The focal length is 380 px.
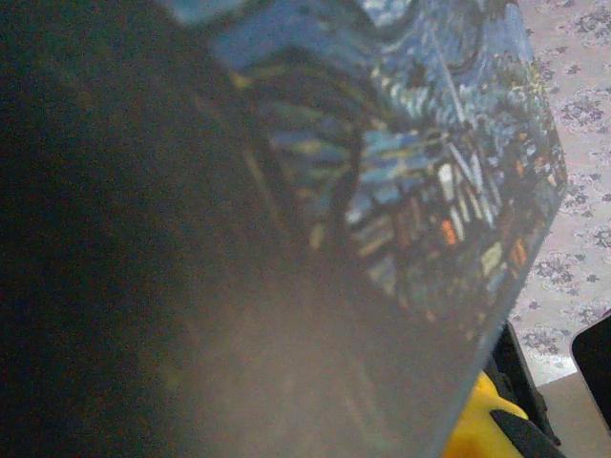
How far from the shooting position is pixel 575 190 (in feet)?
1.752

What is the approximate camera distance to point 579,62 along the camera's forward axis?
51.8 centimetres

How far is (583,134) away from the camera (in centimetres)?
52.2

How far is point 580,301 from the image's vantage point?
0.542 metres

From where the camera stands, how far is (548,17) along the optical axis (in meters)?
0.533

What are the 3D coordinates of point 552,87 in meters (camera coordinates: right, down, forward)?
(0.352, -0.207, 0.539)

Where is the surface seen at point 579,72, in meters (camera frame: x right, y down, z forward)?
(0.377, -0.221, 0.519)

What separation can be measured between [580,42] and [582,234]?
0.879 feet

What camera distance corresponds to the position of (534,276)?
57.5 centimetres

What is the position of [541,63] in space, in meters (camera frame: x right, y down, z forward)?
(0.340, -0.244, 0.544)

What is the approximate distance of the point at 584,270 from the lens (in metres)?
0.535

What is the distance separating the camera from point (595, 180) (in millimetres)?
519

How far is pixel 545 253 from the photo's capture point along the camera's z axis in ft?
1.847
